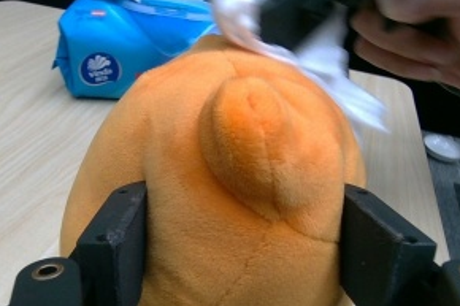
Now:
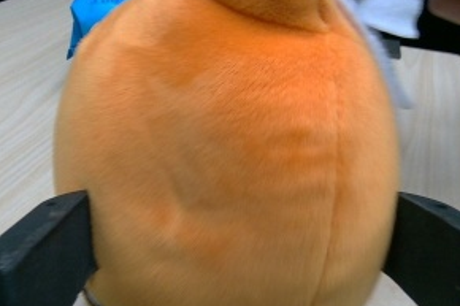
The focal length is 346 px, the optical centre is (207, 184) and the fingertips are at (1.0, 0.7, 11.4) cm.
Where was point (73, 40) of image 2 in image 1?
[58, 53]
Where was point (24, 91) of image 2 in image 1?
[8, 96]
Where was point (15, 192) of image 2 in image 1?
[6, 189]
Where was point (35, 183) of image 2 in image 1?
[25, 181]
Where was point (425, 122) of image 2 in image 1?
[367, 139]
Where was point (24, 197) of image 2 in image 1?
[16, 194]
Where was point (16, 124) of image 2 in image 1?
[3, 127]
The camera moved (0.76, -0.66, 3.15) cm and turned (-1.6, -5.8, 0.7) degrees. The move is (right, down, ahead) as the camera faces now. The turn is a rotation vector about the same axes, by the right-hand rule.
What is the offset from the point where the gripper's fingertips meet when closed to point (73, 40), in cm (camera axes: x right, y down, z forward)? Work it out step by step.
Match in image 1: (58, 53)
Lens distortion: small
Corrected for the turn = (58, 53) rotated by (1.6, 5.8, -0.7) degrees = (95, 49)
Disparity in x = 95 − 73 = 22 px
Pixels from centre = 95 − 207 = -112 px
Depth = (focal length × move right − pixels from centre × move ahead) ÷ disparity = (346 × 0.76 − (-112) × 3.15) ÷ 22 = (262.96 − (-352.8)) ÷ 22 = 615.76 ÷ 22 = 28.0 cm
Right of the camera ≈ -10.9 cm
Down from the camera ≈ -11.8 cm
Offset = (right, down, depth) − fingertips = (-10.9, -11.8, 28.0) − (1.0, 0.7, 11.4) = (-11.9, -12.5, 16.6) cm
Would closing now pinch that exact spot? no
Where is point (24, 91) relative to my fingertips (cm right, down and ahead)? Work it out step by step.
Match in image 1: (8, 96)
Lens distortion: small
Corrected for the turn = (8, 96) rotated by (1.6, 5.8, -0.7) degrees = (50, 93)
Disparity in x = 50 − 24 = 26 px
Pixels from centre = 50 − 207 = -157 px
Depth = (focal length × move right − pixels from centre × move ahead) ÷ disparity = (346 × 0.76 − (-157) × 3.15) ÷ 26 = (262.96 − (-494.55)) ÷ 26 = 757.51 ÷ 26 = 29.1 cm
Right of the camera ≈ -15.5 cm
Down from the camera ≈ -7.9 cm
Offset = (right, down, depth) − fingertips = (-15.5, -7.9, 29.1) − (1.0, 0.7, 11.4) = (-16.5, -8.6, 17.7) cm
Would closing now pinch that exact spot? no
